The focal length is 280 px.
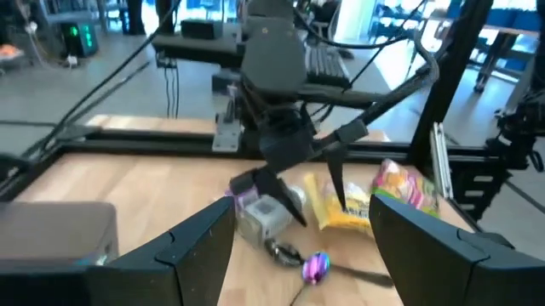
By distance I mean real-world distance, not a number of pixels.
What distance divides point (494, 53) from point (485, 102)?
68.4 centimetres

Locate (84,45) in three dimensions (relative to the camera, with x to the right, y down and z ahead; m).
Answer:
(-2.660, -1.547, 3.818)

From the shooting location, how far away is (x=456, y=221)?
1.512 ft

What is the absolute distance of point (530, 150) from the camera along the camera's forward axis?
617mm

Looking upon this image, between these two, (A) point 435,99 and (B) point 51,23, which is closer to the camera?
(A) point 435,99

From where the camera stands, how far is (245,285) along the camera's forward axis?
12.90 inches

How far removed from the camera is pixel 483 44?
393.3 centimetres

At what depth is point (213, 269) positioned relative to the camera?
8.1cm

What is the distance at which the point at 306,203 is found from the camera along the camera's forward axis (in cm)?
46.4

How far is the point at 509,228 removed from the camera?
164.6cm

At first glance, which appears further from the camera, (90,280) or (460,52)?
(460,52)

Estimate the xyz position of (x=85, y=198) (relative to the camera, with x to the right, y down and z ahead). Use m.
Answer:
(-0.295, 0.067, 0.426)

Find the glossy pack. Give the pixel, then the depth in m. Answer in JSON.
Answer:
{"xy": [345, 204], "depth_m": 0.353}

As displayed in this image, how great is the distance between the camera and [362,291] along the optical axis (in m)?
0.334

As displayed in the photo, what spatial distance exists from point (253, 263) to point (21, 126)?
2.843 metres

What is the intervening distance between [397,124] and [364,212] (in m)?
2.649

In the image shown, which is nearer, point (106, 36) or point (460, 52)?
point (460, 52)

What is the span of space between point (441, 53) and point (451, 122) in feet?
9.963
